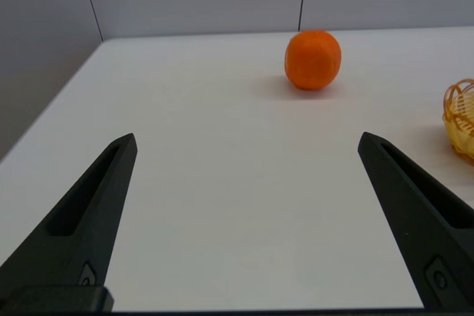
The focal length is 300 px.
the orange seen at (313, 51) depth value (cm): 36
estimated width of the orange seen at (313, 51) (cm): 7
